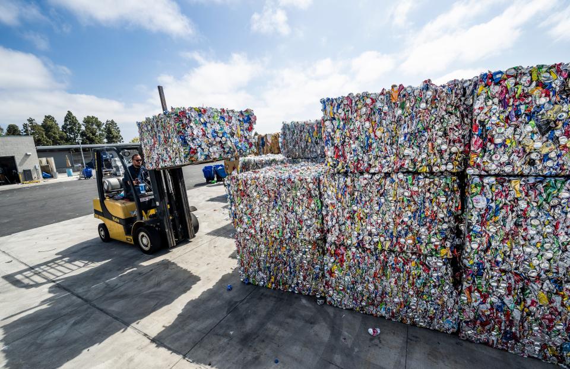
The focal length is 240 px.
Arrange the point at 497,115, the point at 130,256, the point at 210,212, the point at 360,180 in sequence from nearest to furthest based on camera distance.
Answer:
the point at 497,115
the point at 360,180
the point at 130,256
the point at 210,212

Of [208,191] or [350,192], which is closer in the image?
[350,192]

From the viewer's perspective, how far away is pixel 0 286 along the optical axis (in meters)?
5.04

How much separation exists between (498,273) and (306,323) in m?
2.37

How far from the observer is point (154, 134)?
163 inches

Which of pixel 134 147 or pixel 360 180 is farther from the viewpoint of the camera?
pixel 134 147

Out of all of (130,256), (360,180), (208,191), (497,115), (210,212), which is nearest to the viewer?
(497,115)

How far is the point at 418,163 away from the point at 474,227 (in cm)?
88

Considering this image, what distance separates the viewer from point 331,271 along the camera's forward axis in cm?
358

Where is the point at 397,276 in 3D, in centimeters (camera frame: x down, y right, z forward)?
(121, 148, 315)

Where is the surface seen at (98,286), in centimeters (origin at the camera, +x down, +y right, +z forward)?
(202, -369, 475)

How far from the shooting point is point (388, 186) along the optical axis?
2.89 metres

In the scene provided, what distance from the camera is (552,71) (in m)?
2.05

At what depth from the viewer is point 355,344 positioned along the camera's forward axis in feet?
9.77

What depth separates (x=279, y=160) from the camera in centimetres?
896

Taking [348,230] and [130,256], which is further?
[130,256]

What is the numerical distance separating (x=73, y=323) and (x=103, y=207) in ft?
12.7

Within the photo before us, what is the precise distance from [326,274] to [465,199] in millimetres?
2060

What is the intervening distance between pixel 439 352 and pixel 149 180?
6.75 meters

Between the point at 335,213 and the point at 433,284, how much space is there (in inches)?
57.6

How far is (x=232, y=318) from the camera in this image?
11.8ft

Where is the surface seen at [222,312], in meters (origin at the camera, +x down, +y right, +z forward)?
(2.00, -0.97, 3.73)

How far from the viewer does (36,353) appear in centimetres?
322
